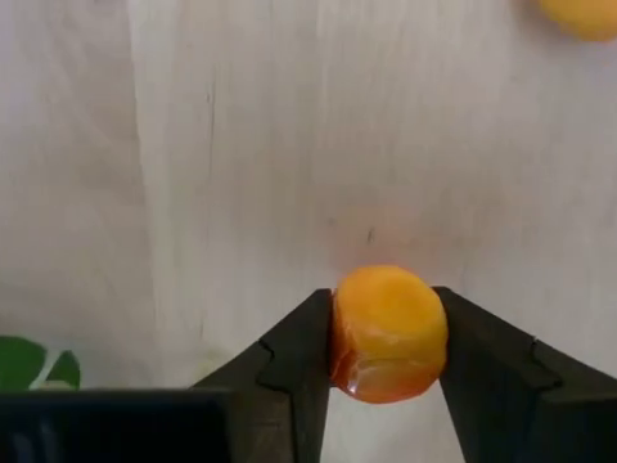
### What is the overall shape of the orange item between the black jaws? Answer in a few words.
Roundish, like a small ball

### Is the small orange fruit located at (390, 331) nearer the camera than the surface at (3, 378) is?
Yes.

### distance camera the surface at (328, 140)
108 millimetres.

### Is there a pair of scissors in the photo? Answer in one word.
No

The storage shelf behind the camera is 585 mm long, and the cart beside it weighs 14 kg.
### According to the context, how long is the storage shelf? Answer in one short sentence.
The storage shelf is 585 mm long.

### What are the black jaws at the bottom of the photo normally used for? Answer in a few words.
Gripping and holding objects

